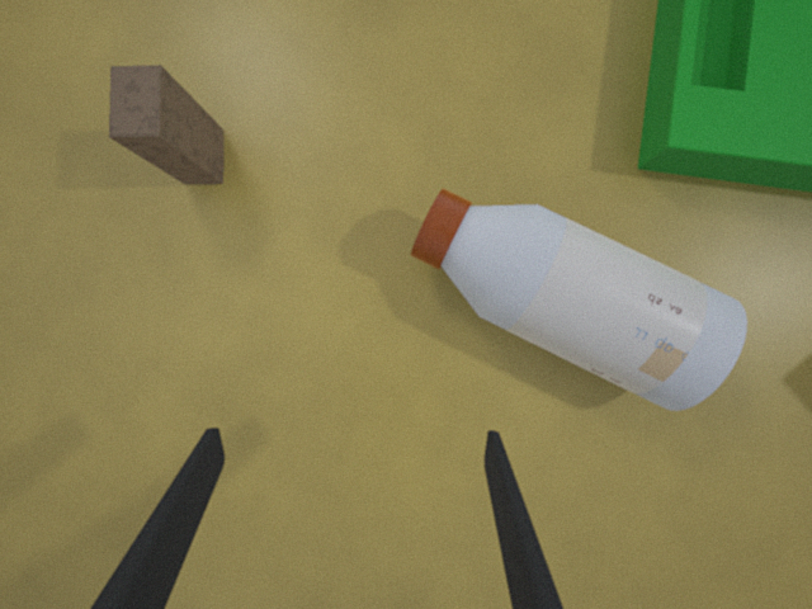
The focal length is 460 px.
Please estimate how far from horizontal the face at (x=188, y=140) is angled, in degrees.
90
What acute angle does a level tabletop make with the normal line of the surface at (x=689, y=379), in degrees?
56
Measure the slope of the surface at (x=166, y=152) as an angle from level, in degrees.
90
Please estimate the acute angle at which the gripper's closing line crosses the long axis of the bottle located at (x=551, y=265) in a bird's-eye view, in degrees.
26
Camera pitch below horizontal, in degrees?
86
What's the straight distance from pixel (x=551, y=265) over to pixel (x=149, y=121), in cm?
15.0
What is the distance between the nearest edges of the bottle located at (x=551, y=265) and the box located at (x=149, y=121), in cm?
9.6
